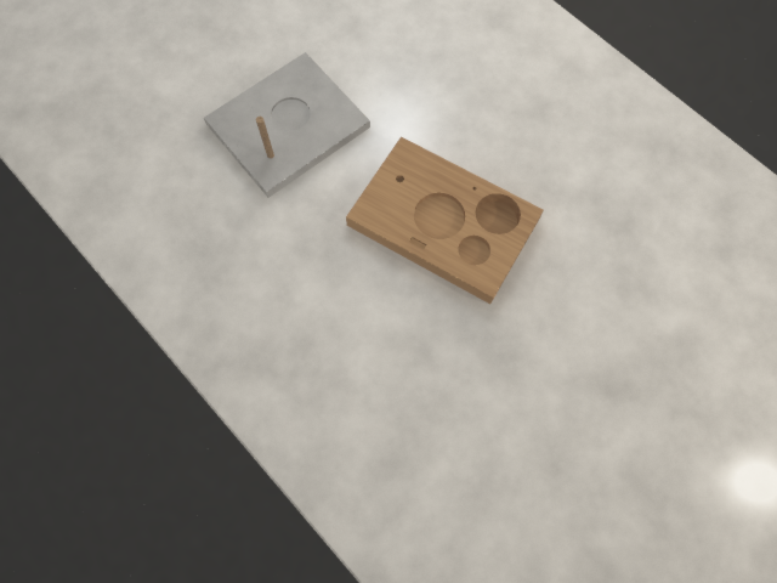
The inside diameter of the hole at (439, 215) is 5.4 cm.
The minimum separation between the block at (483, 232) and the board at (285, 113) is 4.2 cm.
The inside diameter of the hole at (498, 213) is 4.7 cm.
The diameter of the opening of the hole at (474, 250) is 3.3 cm.
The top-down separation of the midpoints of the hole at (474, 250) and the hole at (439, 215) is 5.2 cm.
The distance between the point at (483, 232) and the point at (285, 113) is 26.3 cm.
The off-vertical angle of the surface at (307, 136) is 90°.
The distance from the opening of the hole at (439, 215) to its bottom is 0.8 cm.
